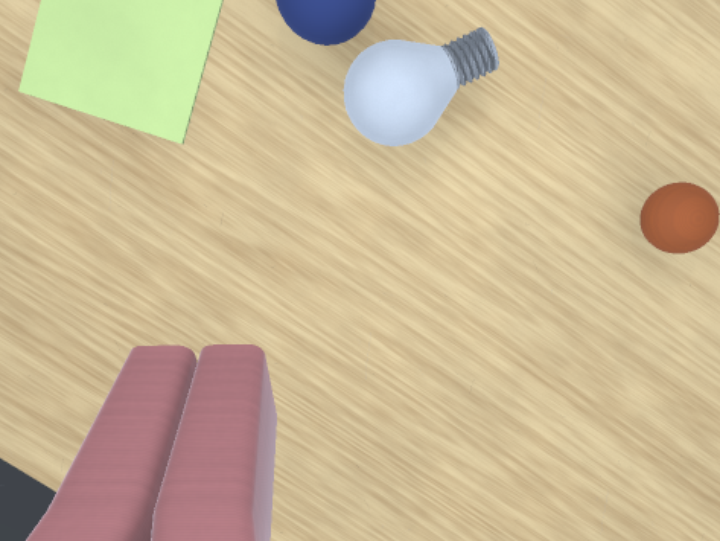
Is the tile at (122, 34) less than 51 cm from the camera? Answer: Yes
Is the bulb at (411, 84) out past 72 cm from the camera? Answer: No
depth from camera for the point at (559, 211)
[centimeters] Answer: About 37.0 cm from the camera.
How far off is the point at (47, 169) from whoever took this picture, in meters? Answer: 0.373 m.
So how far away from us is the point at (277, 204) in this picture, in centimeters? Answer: 37.2 cm, roughly.
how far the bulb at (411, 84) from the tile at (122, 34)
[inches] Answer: Roughly 7.2 in.
